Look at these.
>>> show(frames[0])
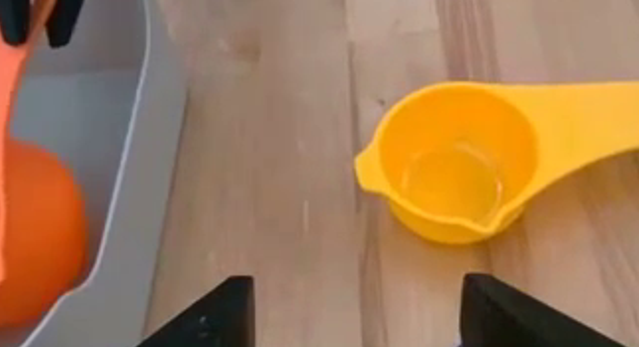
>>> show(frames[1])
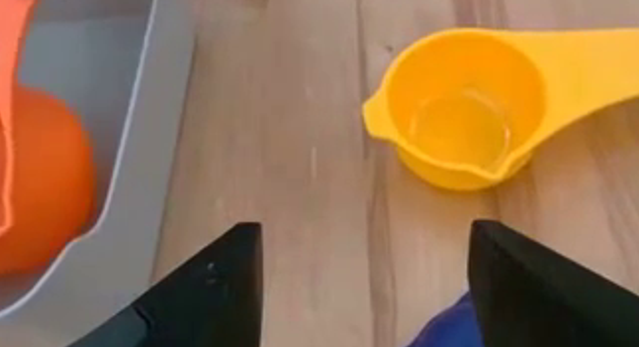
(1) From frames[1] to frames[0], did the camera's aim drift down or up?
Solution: up
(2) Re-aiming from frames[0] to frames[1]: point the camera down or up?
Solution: down
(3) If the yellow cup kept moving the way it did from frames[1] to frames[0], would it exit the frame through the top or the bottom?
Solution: the bottom
